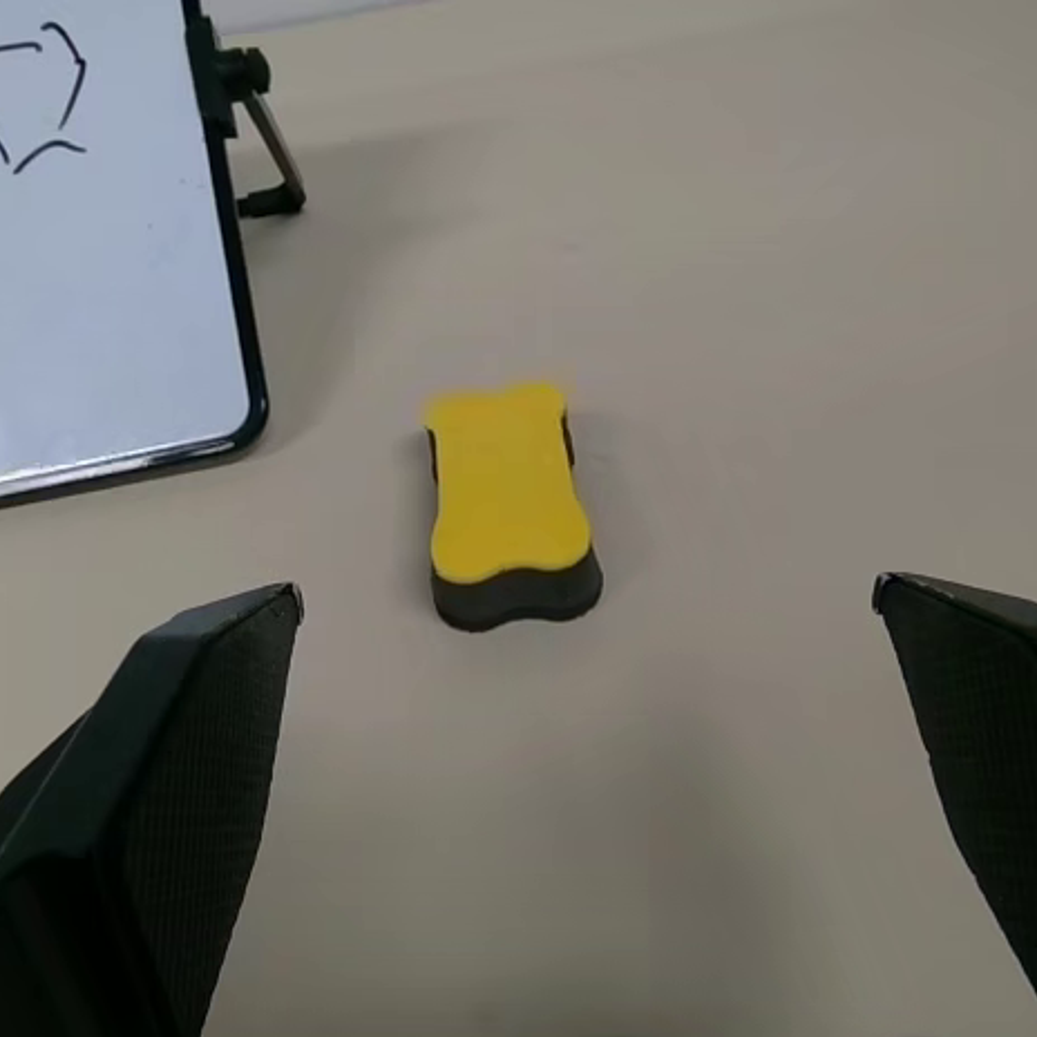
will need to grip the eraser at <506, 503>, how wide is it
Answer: Best guess: 3.1 centimeters.
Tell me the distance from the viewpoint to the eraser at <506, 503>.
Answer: Estimated at 18.7 centimeters.
